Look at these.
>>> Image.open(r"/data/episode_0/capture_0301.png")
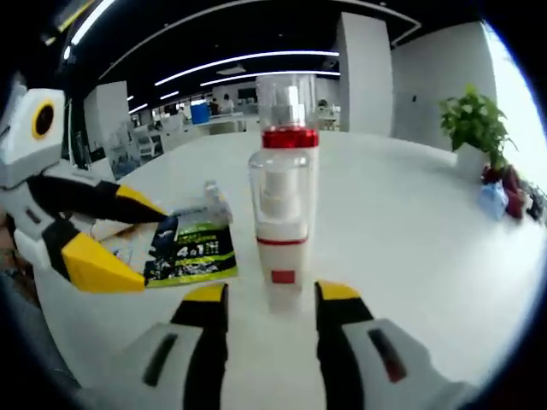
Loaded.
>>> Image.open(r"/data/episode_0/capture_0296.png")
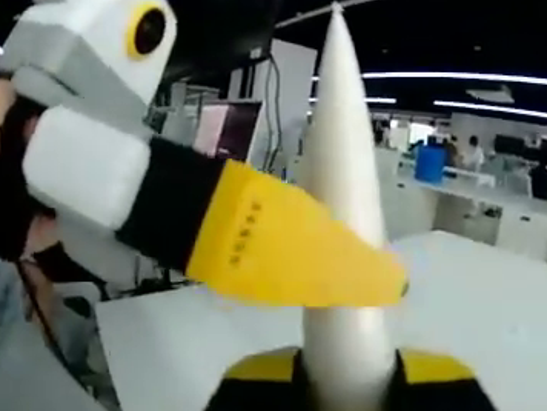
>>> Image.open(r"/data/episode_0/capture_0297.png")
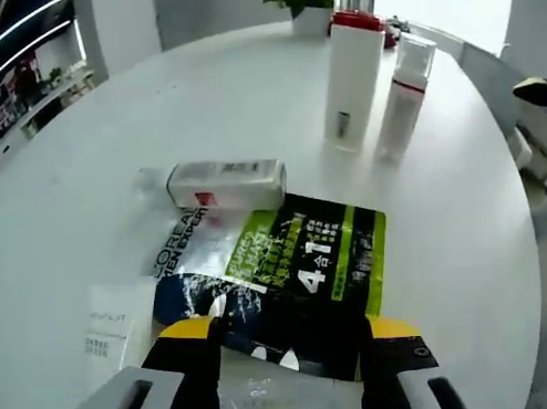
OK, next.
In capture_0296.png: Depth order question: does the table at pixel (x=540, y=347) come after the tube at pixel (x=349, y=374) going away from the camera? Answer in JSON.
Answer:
{"estimate": true}
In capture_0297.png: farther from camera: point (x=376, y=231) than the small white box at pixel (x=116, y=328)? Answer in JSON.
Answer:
{"estimate": true}
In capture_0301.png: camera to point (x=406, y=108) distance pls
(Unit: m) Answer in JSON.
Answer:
{"estimate_m": 1.96}
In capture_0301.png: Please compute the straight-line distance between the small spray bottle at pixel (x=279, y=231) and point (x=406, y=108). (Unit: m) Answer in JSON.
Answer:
{"estimate_m": 3.29}
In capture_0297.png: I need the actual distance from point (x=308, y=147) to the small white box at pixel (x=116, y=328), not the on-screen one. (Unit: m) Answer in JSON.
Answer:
{"estimate_m": 0.22}
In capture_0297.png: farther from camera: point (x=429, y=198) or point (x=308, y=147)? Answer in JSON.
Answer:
{"estimate": "point (x=308, y=147)"}
